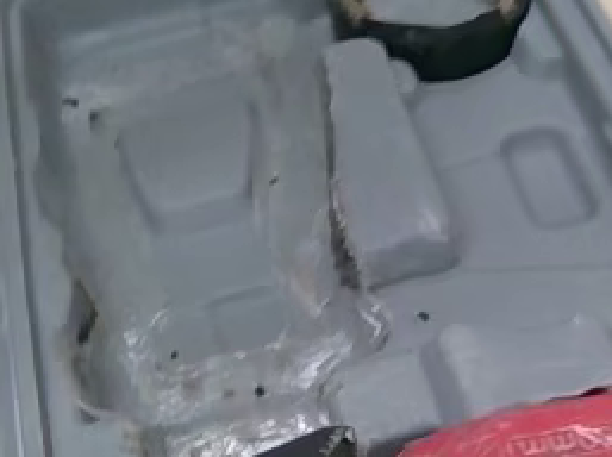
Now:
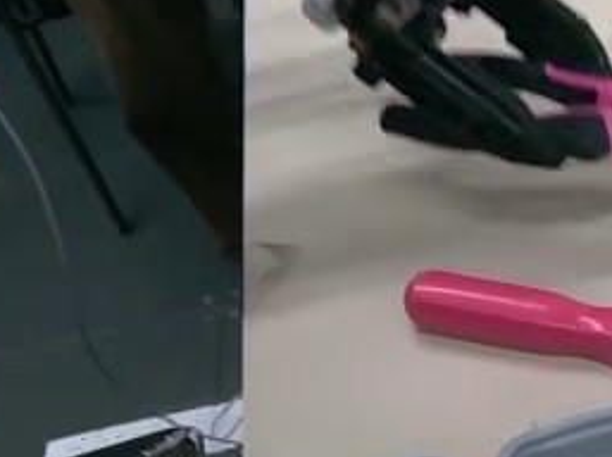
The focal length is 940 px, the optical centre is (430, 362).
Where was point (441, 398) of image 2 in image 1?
out of view
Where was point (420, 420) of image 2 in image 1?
out of view
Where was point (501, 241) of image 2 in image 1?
out of view
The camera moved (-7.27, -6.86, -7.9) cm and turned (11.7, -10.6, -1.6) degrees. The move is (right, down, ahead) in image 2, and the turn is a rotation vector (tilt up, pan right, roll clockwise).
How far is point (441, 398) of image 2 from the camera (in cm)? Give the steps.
In image 1: out of view, so can't triangulate
Estimated depth ~ 34.4 cm
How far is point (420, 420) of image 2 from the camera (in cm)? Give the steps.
In image 1: out of view, so can't triangulate
Estimated depth ~ 34.0 cm
